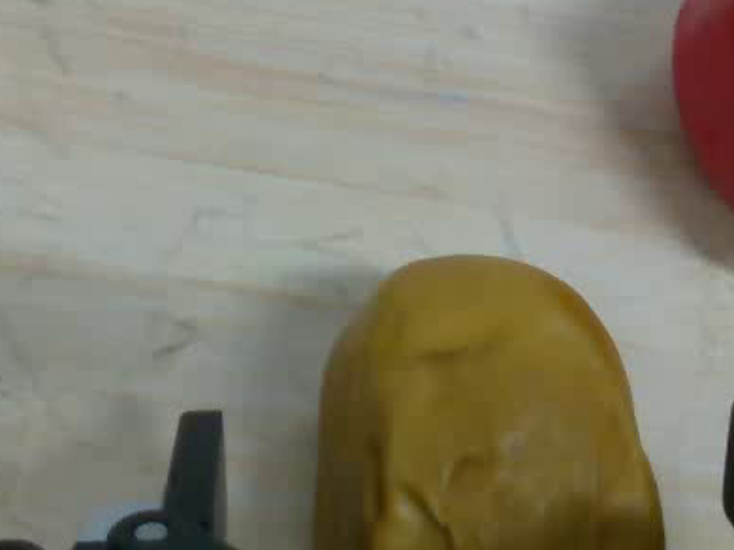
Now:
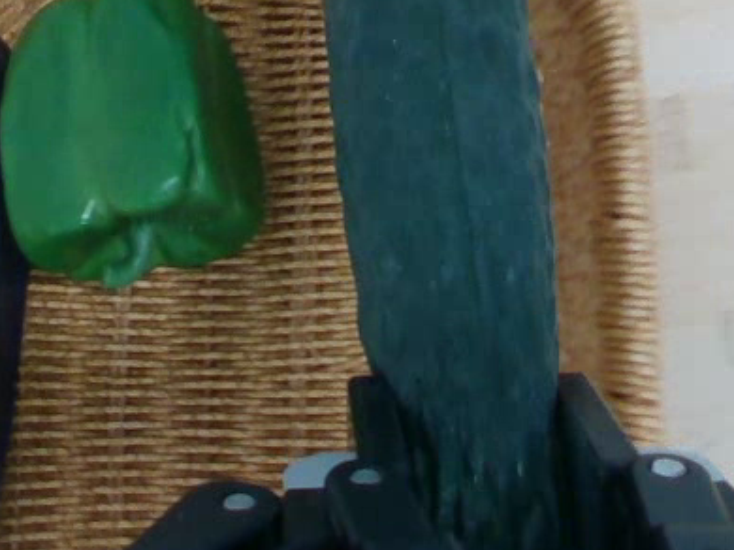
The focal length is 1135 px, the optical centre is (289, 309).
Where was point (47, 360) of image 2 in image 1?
out of view
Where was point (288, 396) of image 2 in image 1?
out of view
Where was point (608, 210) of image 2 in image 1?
out of view
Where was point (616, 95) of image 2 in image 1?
out of view
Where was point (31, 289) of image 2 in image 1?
out of view
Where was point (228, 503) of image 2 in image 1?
on the gripper
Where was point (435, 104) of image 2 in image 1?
out of view
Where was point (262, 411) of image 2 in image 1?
out of view
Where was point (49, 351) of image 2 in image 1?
out of view
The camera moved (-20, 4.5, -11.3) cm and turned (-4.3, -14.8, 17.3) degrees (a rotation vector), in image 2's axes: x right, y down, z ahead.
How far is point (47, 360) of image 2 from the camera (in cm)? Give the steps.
In image 1: out of view, so can't triangulate
Depth by eye ~ 36.6 cm
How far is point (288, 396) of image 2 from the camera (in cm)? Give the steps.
In image 1: out of view, so can't triangulate
Depth by eye ~ 34.5 cm
